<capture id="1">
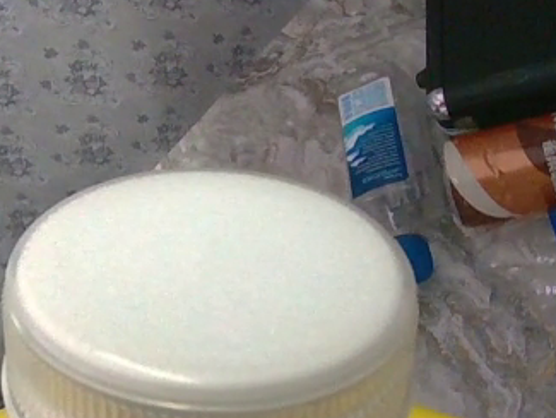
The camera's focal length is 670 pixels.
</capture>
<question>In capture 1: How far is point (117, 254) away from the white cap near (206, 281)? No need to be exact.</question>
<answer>10 millimeters</answer>
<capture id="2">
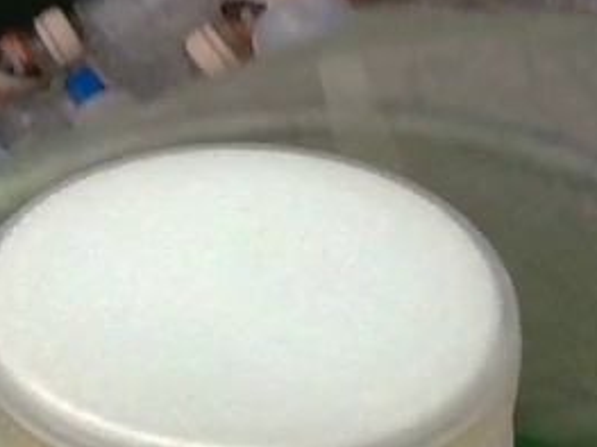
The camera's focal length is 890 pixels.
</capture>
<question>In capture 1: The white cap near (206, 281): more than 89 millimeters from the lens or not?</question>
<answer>nope</answer>
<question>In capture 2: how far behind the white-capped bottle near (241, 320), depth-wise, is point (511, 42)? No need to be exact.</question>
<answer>87 millimeters</answer>
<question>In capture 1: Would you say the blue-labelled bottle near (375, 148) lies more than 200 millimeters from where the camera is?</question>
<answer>yep</answer>
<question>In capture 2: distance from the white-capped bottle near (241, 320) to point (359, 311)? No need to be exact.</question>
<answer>8 millimeters</answer>
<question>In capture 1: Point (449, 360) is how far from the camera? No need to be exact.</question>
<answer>438 millimeters</answer>
